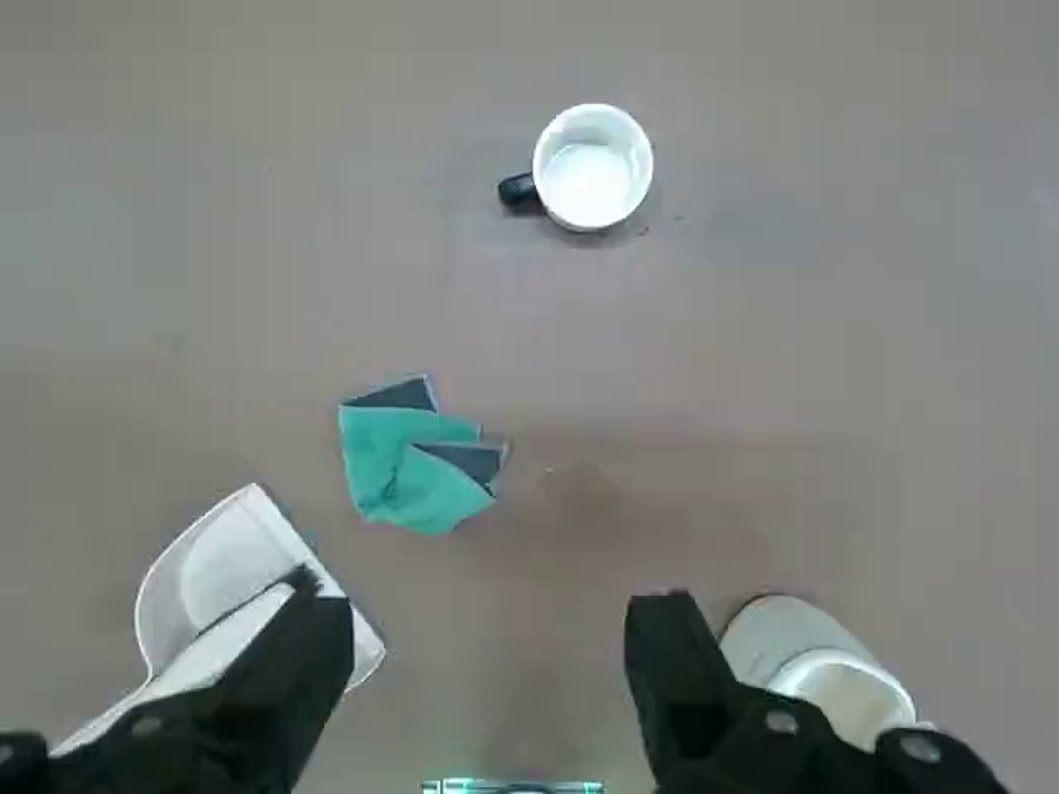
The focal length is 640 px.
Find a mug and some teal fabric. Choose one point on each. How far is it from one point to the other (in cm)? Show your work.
Mug: pixel (593, 157), depth ≈ 57.8 cm
Teal fabric: pixel (402, 487), depth ≈ 62.1 cm
Offset across the image ≈ 35.3 cm
Depth offset = 62.1 - 57.8 = 4.3 cm
Straight-line distance = √(offset across the image² + depth offset²) = √(35.3² + 4.3²) = 35.6 cm
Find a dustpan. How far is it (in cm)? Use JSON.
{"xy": [244, 545], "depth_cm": 64.5}
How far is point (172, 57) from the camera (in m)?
0.57
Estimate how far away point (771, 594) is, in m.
0.66
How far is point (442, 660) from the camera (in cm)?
67.2
